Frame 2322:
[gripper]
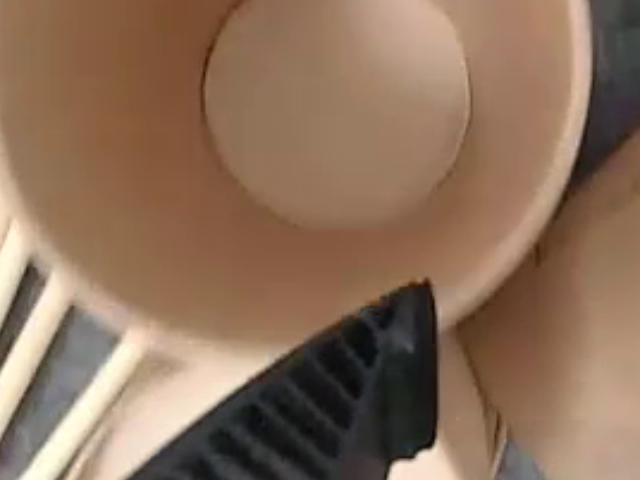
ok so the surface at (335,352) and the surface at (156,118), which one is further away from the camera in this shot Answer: surface at (156,118)
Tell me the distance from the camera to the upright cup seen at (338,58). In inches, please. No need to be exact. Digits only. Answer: 9
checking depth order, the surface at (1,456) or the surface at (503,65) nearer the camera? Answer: surface at (503,65)
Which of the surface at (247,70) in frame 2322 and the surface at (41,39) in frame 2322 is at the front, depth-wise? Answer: surface at (41,39) in frame 2322
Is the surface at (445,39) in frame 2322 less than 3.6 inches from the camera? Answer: No.
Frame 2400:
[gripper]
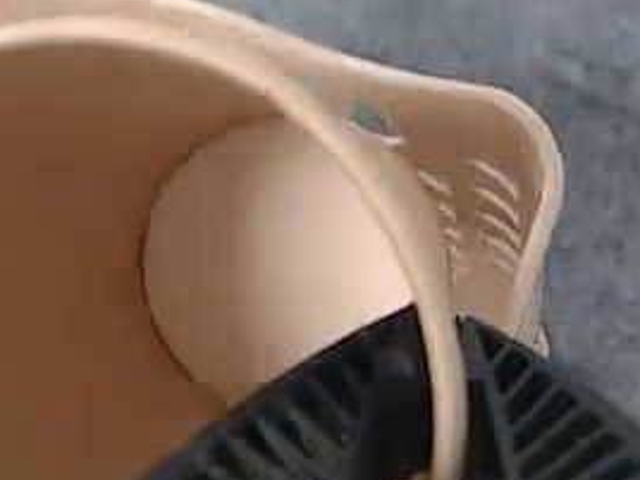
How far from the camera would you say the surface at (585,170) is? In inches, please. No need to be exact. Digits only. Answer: 13
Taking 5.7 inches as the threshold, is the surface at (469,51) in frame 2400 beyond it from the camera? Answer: Yes.
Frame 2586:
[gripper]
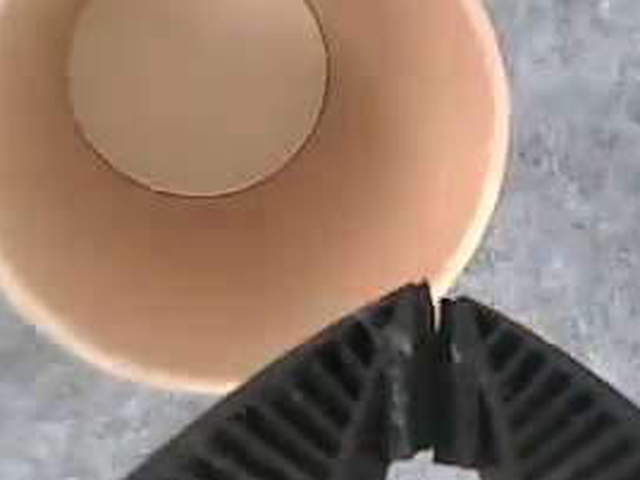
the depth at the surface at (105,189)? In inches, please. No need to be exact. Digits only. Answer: 8
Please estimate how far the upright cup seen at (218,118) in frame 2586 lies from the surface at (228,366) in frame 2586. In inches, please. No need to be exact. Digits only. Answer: 3
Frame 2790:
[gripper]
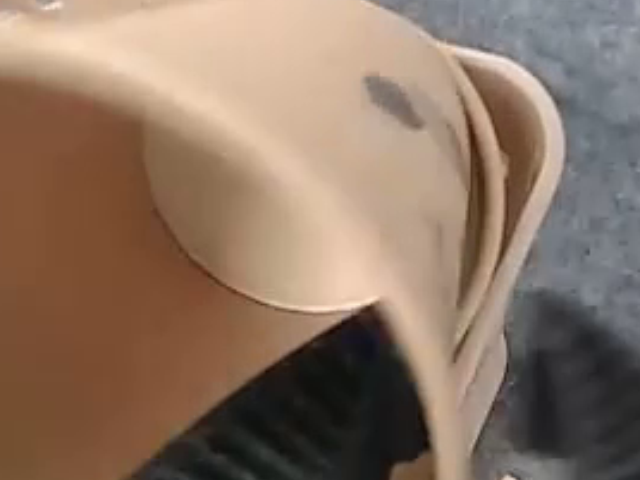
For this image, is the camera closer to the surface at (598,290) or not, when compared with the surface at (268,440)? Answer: No.
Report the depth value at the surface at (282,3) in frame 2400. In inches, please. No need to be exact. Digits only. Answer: 15
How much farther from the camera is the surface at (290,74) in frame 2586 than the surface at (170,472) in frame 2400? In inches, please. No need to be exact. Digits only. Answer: 5
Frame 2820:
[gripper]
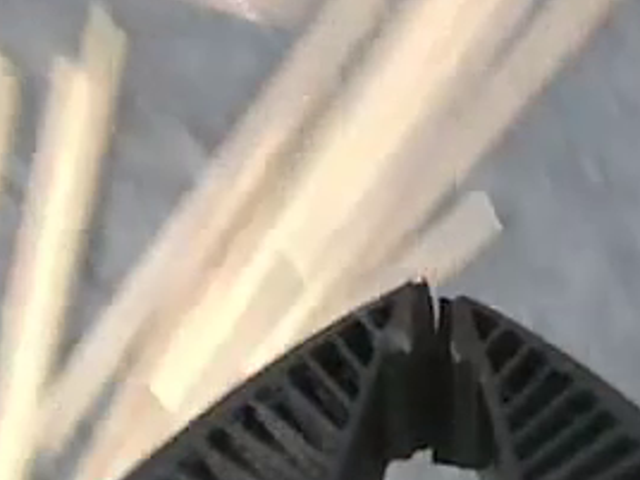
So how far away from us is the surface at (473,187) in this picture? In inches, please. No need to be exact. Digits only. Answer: 12
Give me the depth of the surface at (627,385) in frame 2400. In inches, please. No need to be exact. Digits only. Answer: 12
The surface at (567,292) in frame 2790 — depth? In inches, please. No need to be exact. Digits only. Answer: 12
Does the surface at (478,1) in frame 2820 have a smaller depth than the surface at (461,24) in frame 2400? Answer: Yes.
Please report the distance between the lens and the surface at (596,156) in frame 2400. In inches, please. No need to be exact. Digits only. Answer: 13
